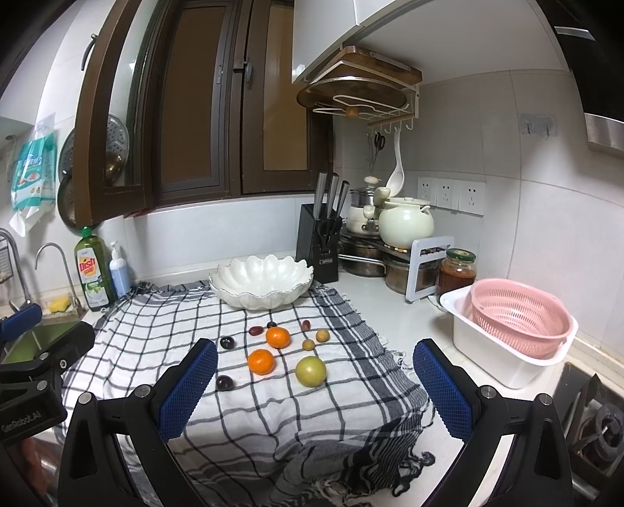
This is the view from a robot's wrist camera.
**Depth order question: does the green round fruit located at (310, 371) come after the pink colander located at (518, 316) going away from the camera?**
Nope.

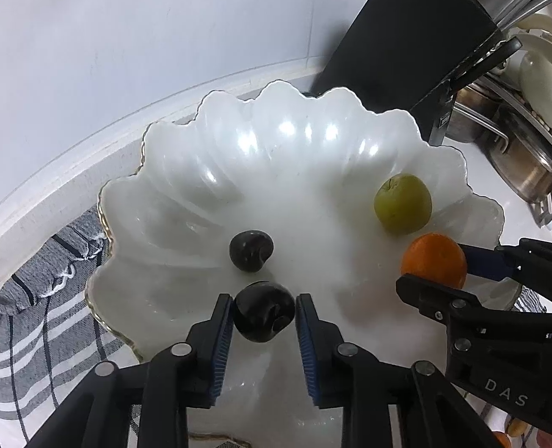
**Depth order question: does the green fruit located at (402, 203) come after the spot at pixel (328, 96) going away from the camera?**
Nope.

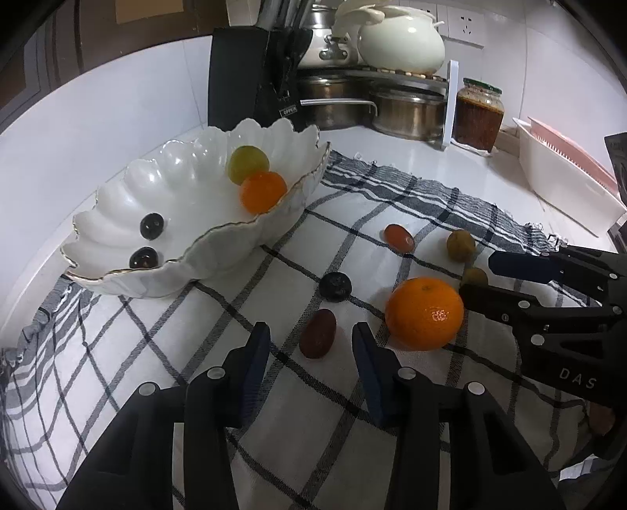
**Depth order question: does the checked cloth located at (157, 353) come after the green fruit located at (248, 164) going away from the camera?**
Nope.

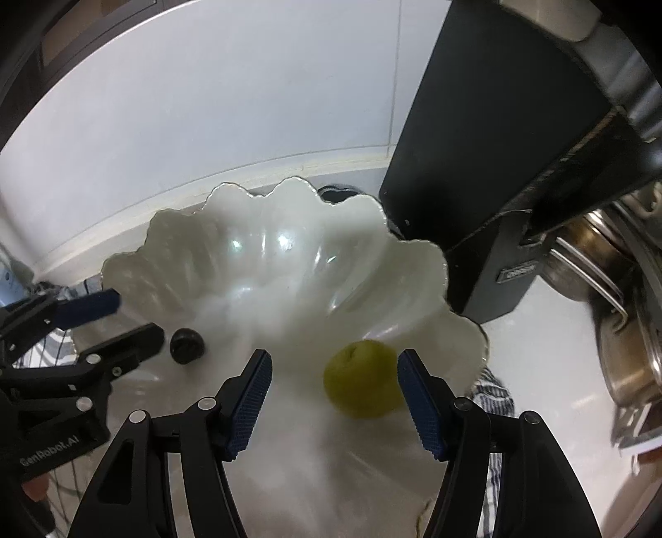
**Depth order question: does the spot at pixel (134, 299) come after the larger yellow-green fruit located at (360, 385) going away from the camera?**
Yep.

